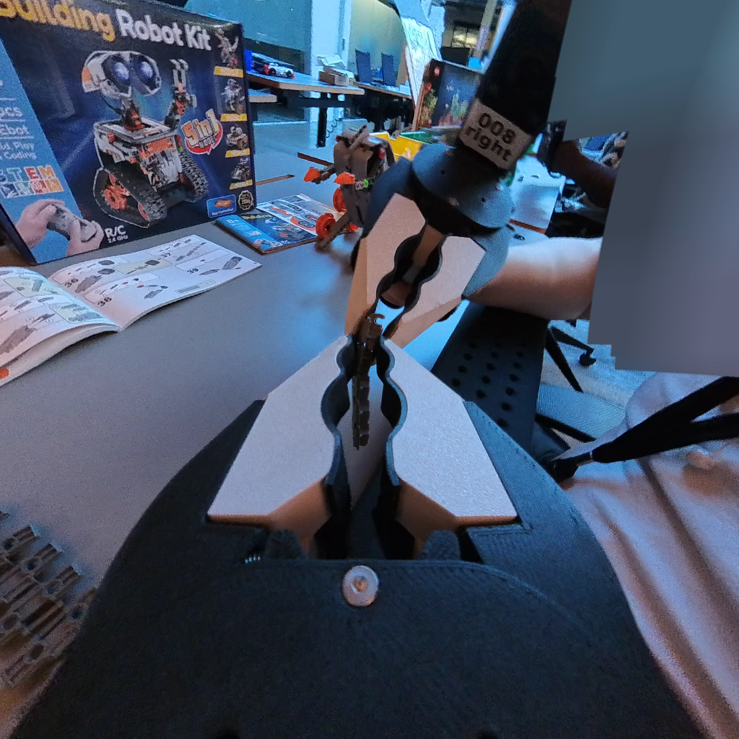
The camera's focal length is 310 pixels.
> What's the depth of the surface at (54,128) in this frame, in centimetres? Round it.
30
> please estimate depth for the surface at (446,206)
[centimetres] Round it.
19
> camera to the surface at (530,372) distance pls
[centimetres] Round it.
31
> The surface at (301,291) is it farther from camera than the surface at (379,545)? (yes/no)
yes
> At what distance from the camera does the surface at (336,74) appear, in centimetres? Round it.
258
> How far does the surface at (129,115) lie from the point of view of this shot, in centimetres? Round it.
34
